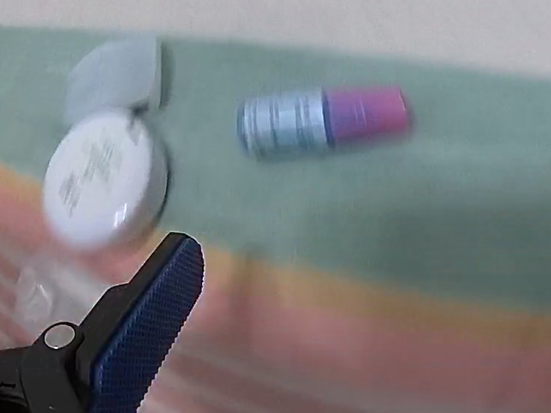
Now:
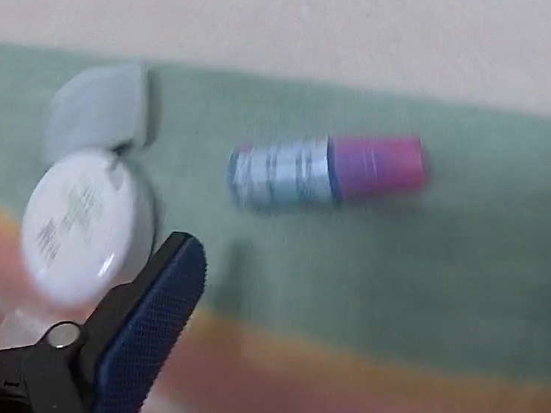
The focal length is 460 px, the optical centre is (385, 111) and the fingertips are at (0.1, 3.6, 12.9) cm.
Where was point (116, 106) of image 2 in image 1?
[134, 69]
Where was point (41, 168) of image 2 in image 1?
[61, 131]
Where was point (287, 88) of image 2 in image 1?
[286, 55]
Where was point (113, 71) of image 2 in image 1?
[129, 42]
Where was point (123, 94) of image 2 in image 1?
[141, 60]
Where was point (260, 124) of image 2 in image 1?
[263, 85]
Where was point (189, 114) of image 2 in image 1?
[199, 79]
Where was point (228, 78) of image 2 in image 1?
[233, 48]
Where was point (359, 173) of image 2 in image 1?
[350, 119]
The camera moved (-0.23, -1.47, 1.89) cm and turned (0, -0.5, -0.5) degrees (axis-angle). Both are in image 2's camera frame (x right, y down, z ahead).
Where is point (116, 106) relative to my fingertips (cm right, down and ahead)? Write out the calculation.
Match in image 1: (134, 69)
Lens distortion: too large to triangulate
Estimated depth: about 15.1 cm
Right of the camera: about -10.1 cm
Down from the camera: about -0.2 cm
From the fingertips = (right, down, depth) - fingertips = (-10.1, -0.2, 15.1) - (0.1, 3.6, 12.9) = (-10.2, -3.8, 2.2) cm
Would closing now pinch that exact spot? no
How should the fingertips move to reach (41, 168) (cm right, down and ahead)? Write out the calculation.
Match in image 1: (61, 131)
Lens distortion: too large to triangulate
Estimated depth: about 15.5 cm
Right of the camera: about -14.8 cm
Down from the camera: about 2.5 cm
From the fingertips = (right, down, depth) - fingertips = (-14.8, 2.5, 15.5) - (0.1, 3.6, 12.9) = (-14.9, -1.1, 2.6) cm
Would closing now pinch that exact spot? no
